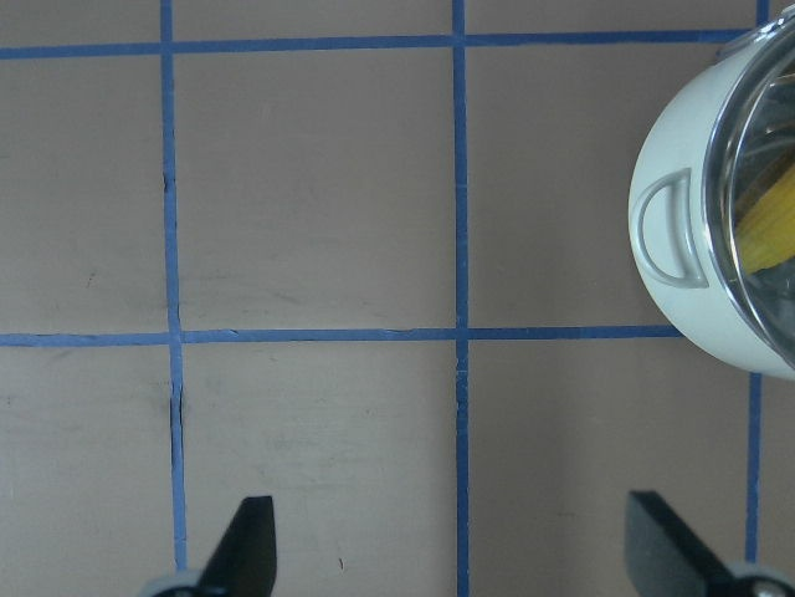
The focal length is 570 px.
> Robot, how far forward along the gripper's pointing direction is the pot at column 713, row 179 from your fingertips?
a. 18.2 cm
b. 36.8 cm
a
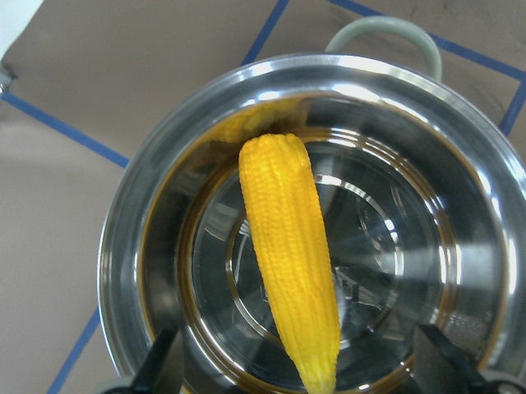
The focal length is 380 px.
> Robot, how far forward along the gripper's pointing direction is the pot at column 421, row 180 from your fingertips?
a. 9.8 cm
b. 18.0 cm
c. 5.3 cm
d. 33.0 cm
a
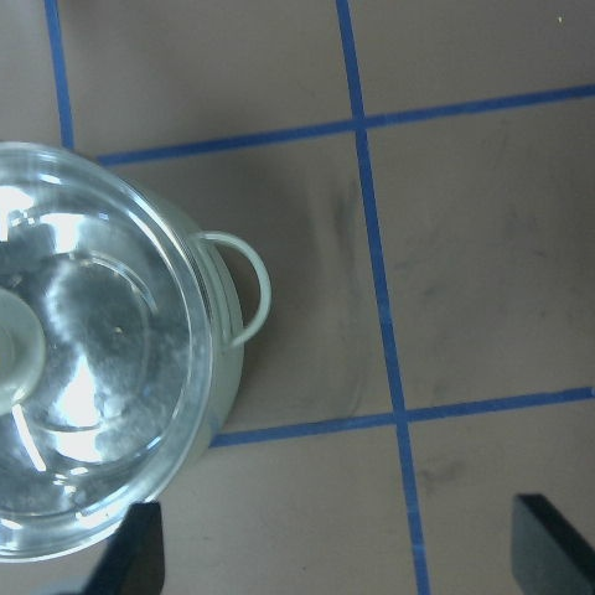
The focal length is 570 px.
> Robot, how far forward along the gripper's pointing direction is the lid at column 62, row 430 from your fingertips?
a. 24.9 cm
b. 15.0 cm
a
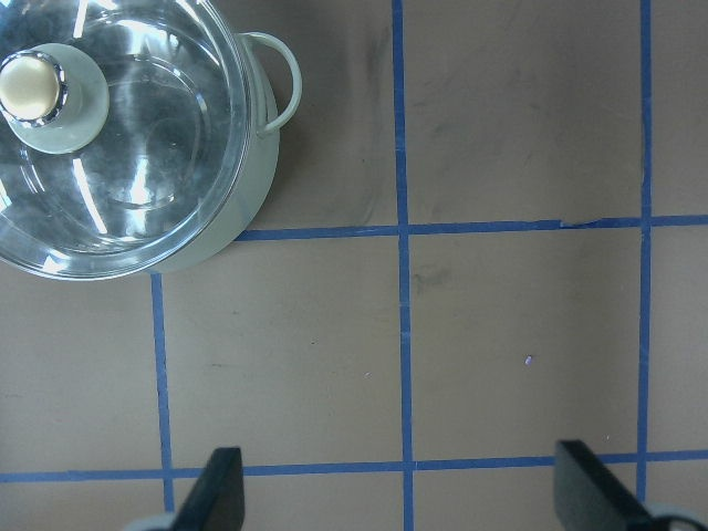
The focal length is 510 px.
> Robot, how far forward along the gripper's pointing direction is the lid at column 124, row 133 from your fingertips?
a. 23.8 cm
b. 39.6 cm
a
